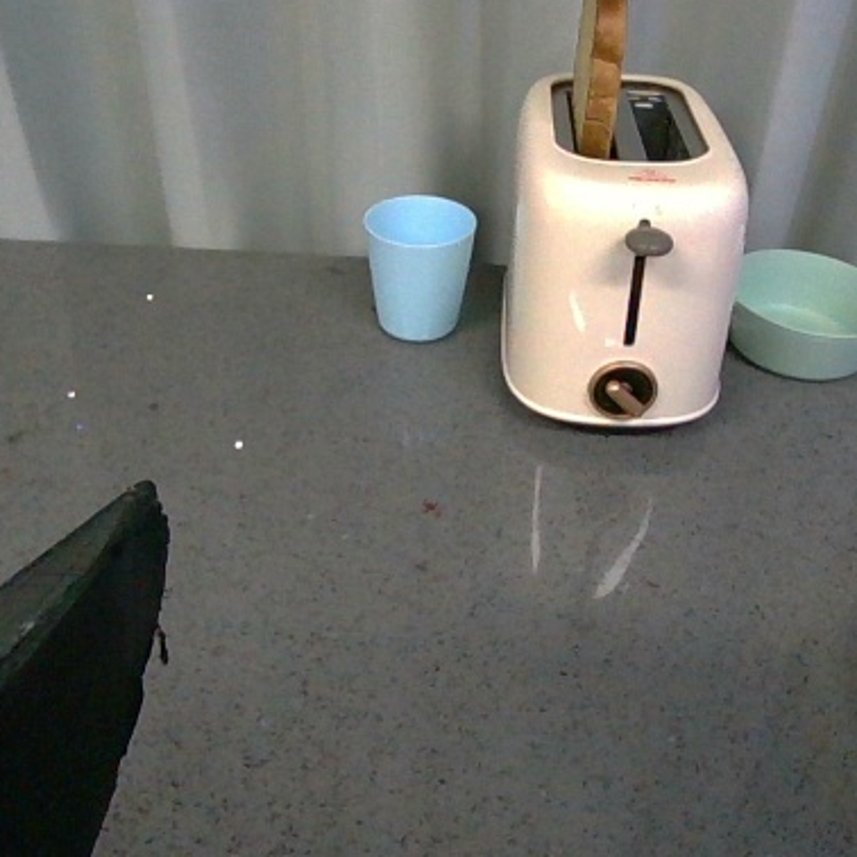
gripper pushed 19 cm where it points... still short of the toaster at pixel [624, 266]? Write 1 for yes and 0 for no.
1
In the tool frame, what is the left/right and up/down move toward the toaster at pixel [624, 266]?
Right: 8.3 cm; down: 14.7 cm
